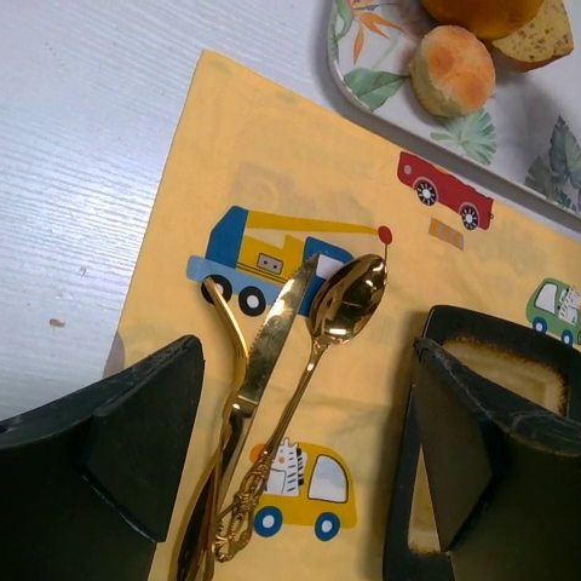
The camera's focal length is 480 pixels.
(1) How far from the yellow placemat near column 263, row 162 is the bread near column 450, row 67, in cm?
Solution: 15.3
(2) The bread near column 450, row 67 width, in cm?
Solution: 6.3
